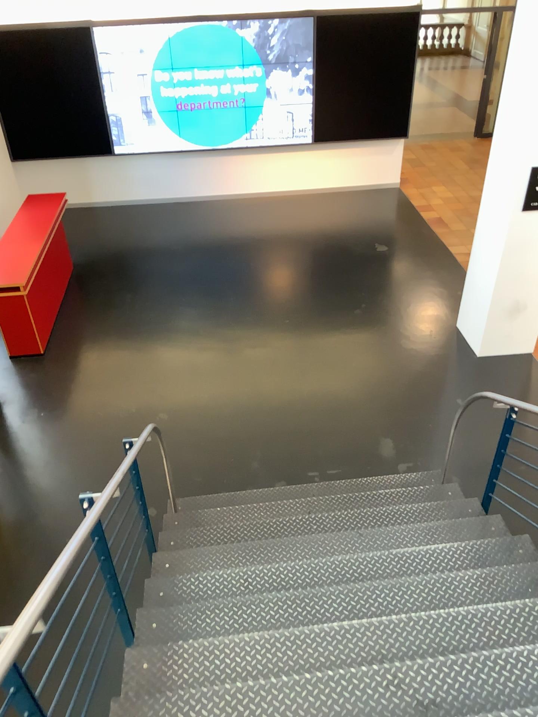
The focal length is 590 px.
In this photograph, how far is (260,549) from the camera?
357 cm

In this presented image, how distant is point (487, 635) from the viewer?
2516mm

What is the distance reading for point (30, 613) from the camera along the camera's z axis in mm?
1493

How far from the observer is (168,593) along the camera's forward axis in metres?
3.07

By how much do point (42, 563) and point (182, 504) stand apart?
1.13 meters

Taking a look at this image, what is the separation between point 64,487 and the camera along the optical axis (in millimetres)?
4879

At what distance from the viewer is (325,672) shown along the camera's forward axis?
7.61 ft

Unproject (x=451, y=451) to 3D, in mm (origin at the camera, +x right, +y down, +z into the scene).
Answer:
(1330, 727, 4312)

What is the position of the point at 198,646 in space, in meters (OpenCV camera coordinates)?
(-0.30, 1.28, 2.56)

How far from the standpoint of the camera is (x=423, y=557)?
3264 mm

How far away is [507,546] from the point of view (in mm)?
3279

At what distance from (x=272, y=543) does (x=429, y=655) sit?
4.50 feet

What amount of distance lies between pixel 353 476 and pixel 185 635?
254 centimetres

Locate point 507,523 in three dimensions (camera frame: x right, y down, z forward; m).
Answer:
(1.44, 1.04, 3.58)

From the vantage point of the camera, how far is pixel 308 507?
425cm
